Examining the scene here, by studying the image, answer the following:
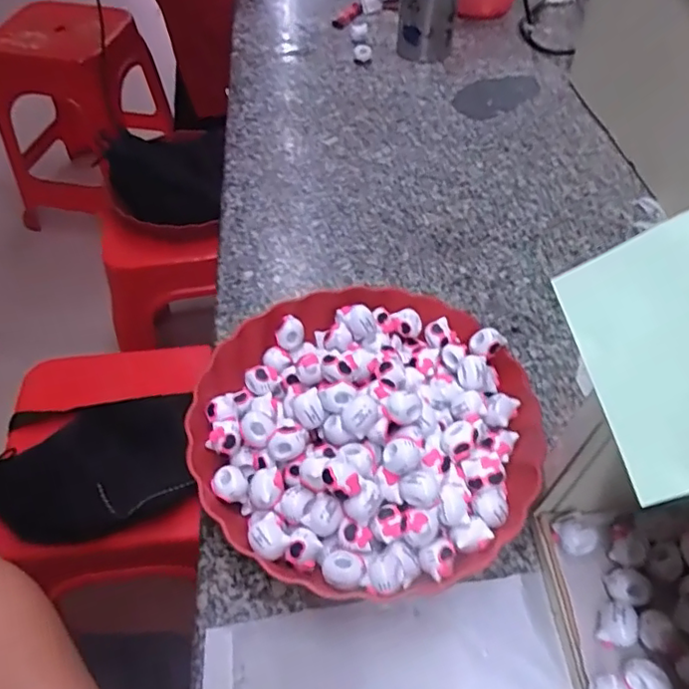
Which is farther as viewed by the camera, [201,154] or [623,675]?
[201,154]

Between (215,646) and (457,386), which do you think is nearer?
(215,646)

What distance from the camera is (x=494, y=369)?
46.1 centimetres

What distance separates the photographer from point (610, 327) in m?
0.230

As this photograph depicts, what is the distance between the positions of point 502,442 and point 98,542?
48.9 centimetres

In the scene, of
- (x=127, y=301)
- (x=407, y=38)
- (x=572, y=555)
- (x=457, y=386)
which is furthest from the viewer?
(x=127, y=301)

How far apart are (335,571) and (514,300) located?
32.9 centimetres

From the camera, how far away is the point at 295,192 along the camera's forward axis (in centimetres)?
66.8

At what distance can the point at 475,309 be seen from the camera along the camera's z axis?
0.562 metres

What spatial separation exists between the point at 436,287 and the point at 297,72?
50.3 cm

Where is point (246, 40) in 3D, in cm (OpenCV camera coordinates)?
(-16.1, -49.9, 95.8)

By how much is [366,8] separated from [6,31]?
1.203 meters

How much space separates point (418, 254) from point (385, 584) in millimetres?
359

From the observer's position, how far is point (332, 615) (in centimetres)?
37.3

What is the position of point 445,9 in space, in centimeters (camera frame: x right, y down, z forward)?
(15.4, -50.9, 88.9)

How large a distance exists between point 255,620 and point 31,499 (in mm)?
453

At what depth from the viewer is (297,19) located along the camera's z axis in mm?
1077

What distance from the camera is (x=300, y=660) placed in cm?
35.7

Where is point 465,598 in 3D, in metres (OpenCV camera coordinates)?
(0.077, 0.162, 0.372)

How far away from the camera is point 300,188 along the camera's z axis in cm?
67.4

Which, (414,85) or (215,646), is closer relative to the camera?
(215,646)

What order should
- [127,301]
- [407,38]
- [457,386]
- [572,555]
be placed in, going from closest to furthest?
[572,555], [457,386], [407,38], [127,301]

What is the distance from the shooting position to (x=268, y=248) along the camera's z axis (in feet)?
1.980
